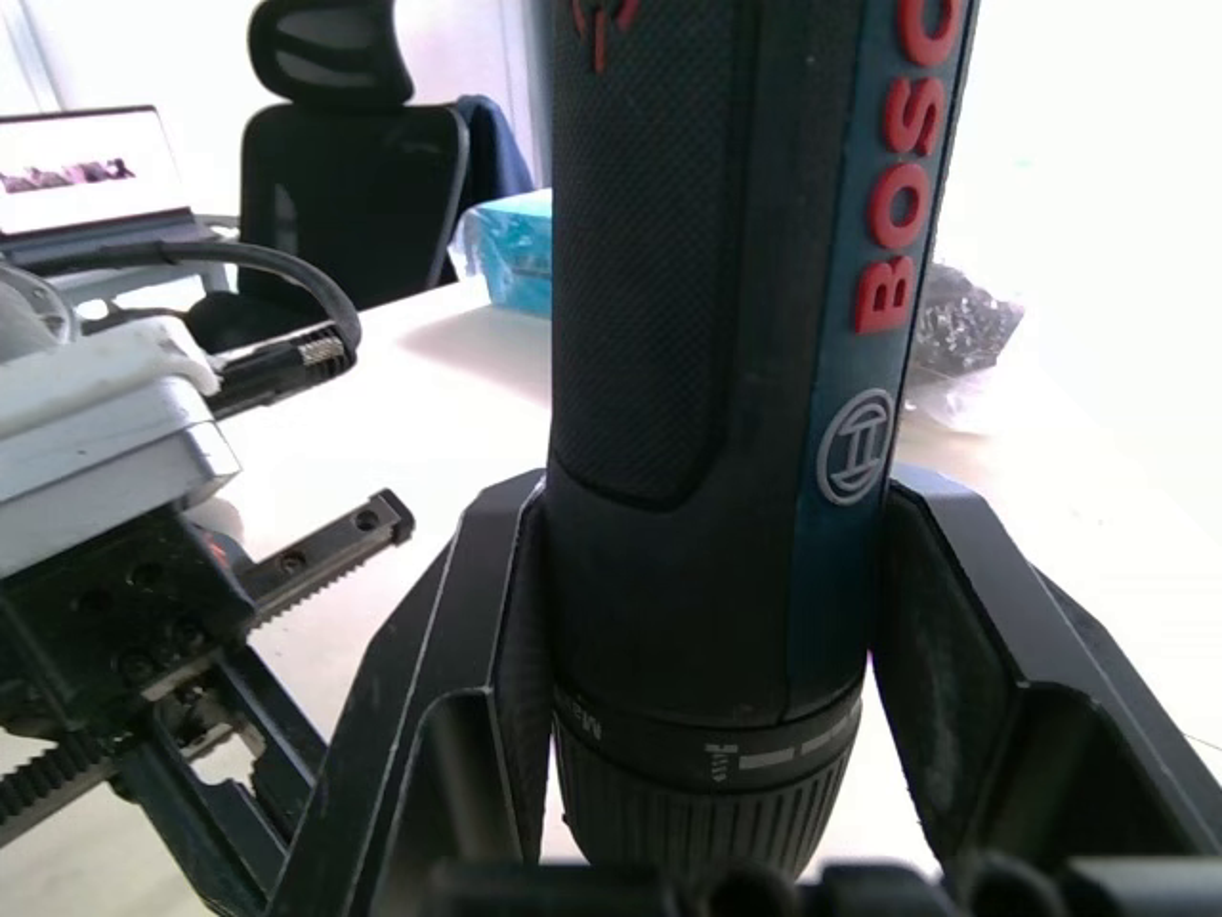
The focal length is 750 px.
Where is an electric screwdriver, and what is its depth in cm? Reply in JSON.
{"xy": [753, 148], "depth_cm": 5.8}
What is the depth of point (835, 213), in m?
0.060
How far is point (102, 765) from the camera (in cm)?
13.6
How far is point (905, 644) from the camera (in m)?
0.074
